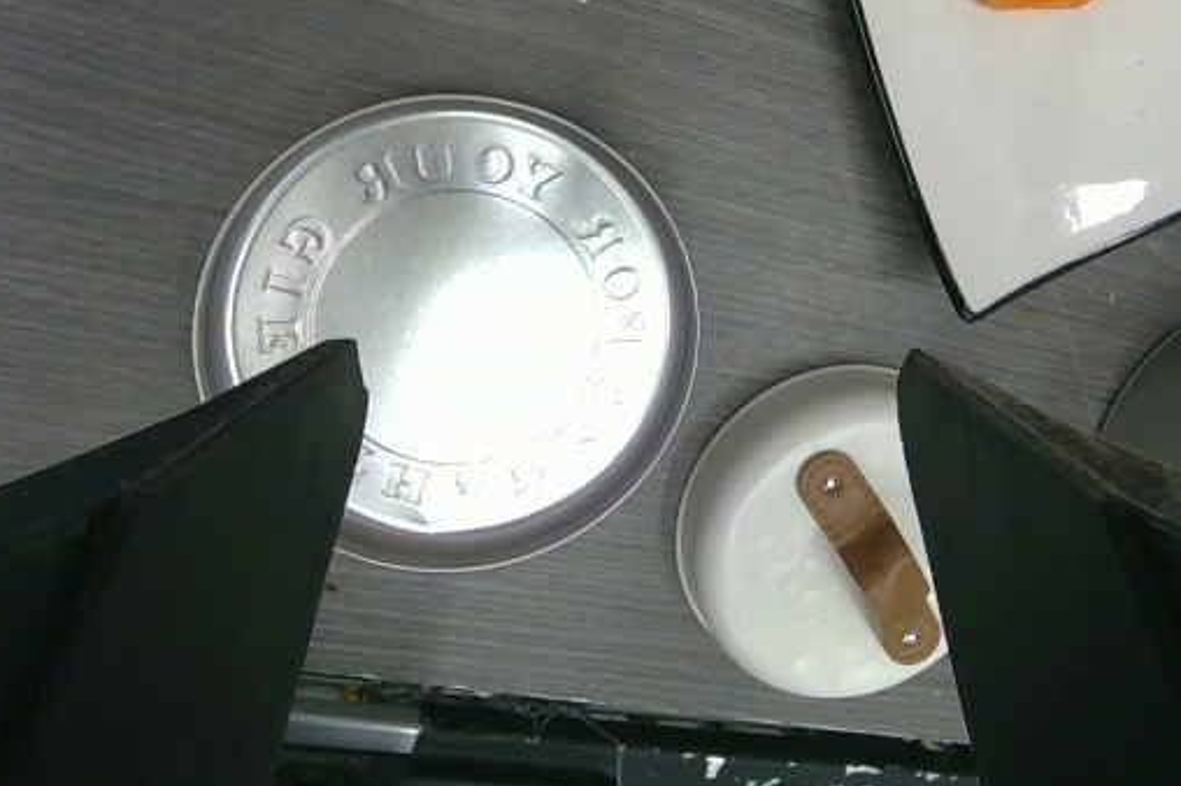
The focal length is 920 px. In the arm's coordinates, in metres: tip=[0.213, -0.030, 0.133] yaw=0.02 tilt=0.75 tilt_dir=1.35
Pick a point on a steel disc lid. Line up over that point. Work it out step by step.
Steel disc lid: pixel (505, 268)
Spot straight below the gripper: (540, 252)
Gap right in the picture ≈ -0.010 m
Gap up in the picture ≈ -0.005 m
Picture right, in the arm's axes = (cos(yaw), sin(yaw)) = (cos(0.02), sin(0.02)) = (1.000, 0.020)
Picture up, in the arm's axes = (-sin(yaw), cos(yaw)) = (-0.020, 1.000)
Move = gap right * picture right + gap up * picture up = -0.010 * (1.000, 0.020) + (-0.005) * (-0.020, 1.000) = (-0.010, -0.005) m
Target = tip + move = (0.213, -0.030) + (-0.010, -0.005) = (0.203, -0.035) m
Distance to move = sqrt((-0.010)^2 + (-0.005)^2) = 0.011 m
Lined up before moving (within 0.02 m)? 0.011 < 0.02, so yes
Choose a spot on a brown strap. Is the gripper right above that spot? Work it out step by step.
Brown strap: pixel (852, 512)
Spot straight below the gripper: (540, 252)
Gap right in the picture ≈ 0.089 m
Gap up in the picture ≈ -0.077 m
Picture right, in the arm's axes = (cos(yaw), sin(yaw)) = (cos(0.02), sin(0.02)) = (1.000, 0.020)
Picture up, in the arm's axes = (-sin(yaw), cos(yaw)) = (-0.020, 1.000)
Move = gap right * picture right + gap up * picture up = 0.089 * (1.000, 0.020) + (-0.077) * (-0.020, 1.000) = (0.091, -0.075) m
Target = tip + move = (0.213, -0.030) + (0.091, -0.075) = (0.304, -0.105) m
Distance to move = sqrt(0.091^2 + (-0.075)^2) = 0.118 m
Lined up (within 0.02 m)? 0.118 >= 0.02, so no
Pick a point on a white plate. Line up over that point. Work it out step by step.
White plate: pixel (1056, 133)
Spot straight below the gripper: (540, 252)
Gap right in the picture ≈ 0.156 m
Gap up in the picture ≈ 0.036 m
Picture right, in the arm's axes = (cos(yaw), sin(yaw)) = (cos(0.02), sin(0.02)) = (1.000, 0.020)
Picture up, in the arm's axes = (-sin(yaw), cos(yaw)) = (-0.020, 1.000)
Move = gap right * picture right + gap up * picture up = 0.156 * (1.000, 0.020) + 0.036 * (-0.020, 1.000) = (0.155, 0.039) m
Target = tip + move = (0.213, -0.030) + (0.155, 0.039) = (0.368, 0.009) m
Distance to move = sqrt(0.155^2 + 0.039^2) = 0.160 m
Lined up before moving (within 0.02 m)? 0.160 >= 0.02, so no
